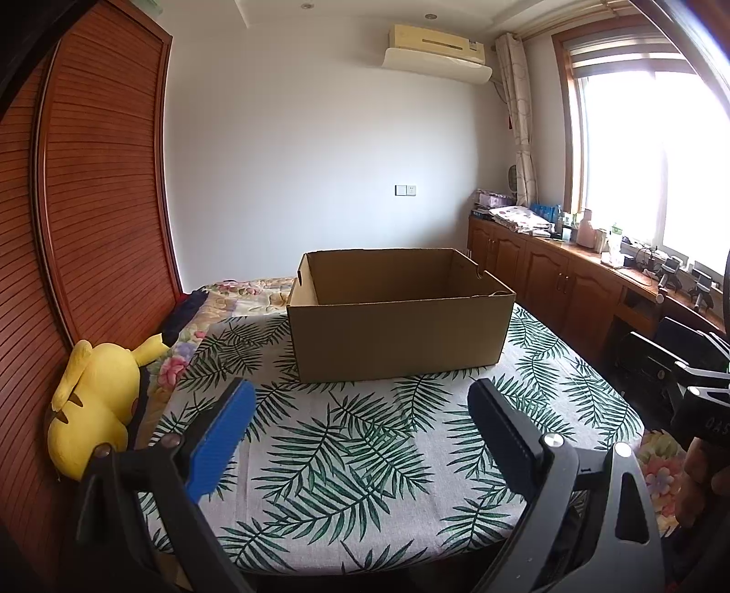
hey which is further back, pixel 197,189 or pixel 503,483 pixel 197,189
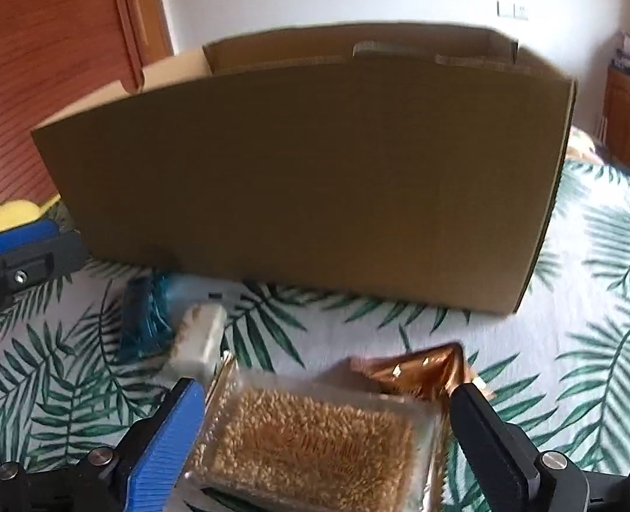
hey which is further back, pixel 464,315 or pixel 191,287 pixel 191,287
